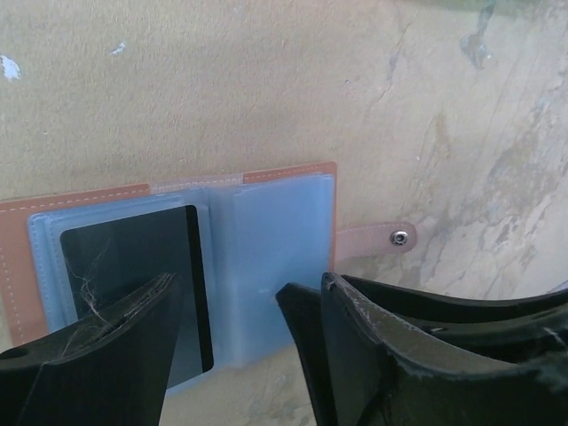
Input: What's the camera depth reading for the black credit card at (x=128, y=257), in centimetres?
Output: 15.0 centimeters
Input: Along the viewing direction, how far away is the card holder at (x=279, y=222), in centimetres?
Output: 18.9 centimeters
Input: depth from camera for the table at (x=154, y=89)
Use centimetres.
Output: 15.3 centimeters
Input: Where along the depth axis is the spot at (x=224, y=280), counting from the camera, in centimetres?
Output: 18.3 centimeters
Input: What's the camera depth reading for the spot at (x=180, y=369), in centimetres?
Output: 17.5 centimeters
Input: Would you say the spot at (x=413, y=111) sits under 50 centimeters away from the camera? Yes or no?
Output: yes
